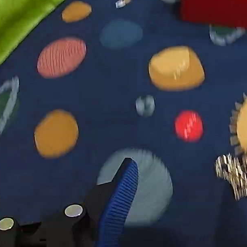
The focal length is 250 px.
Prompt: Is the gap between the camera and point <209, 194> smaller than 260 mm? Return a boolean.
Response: True

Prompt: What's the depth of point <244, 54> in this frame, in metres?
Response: 0.199

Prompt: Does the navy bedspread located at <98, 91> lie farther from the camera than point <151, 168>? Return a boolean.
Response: True

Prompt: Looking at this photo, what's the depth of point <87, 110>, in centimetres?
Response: 18.9

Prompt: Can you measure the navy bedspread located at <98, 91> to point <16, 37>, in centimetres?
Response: 13.6

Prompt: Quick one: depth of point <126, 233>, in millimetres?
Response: 140

